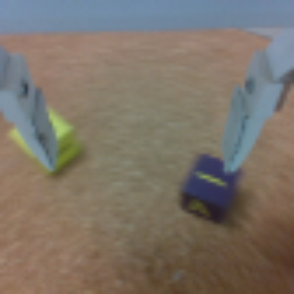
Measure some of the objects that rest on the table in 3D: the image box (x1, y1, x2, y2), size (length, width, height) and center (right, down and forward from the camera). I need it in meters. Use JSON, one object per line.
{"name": "dark purple cube", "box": [182, 154, 242, 220], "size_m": [0.037, 0.034, 0.036], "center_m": [0.048, 0.033, 0.277]}

